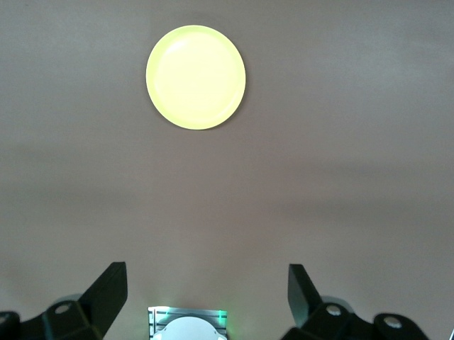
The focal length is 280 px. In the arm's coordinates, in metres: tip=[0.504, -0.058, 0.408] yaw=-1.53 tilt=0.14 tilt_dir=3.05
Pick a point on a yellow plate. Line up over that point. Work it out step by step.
Yellow plate: pixel (196, 76)
Spot straight below the gripper: (225, 148)
Gap right in the picture ≈ -0.053 m
Gap up in the picture ≈ 0.140 m
Picture right, in the arm's axes = (cos(yaw), sin(yaw)) = (cos(-1.53), sin(-1.53)) = (0.041, -0.999)
Picture up, in the arm's axes = (-sin(yaw), cos(yaw)) = (0.999, 0.041)
Move = gap right · picture right + gap up · picture up = -0.053 · (0.041, -0.999) + 0.140 · (0.999, 0.041) = (0.138, 0.059) m
Target = tip + move = (0.504, -0.058) + (0.138, 0.059) = (0.642, 0.001) m
Length of the move = √(0.138² + 0.059²) = 0.150 m
Lined up to begin with (within 0.02 m)? 0.150 ≥ 0.02, so no
